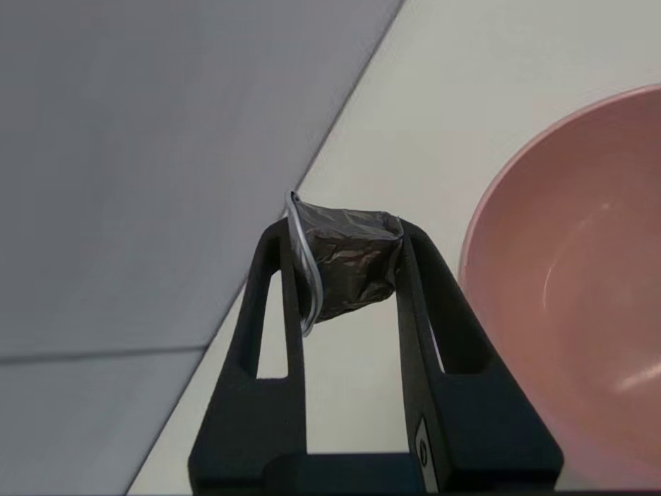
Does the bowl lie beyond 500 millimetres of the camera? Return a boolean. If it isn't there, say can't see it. False
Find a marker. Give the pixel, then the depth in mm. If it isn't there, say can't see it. can't see it
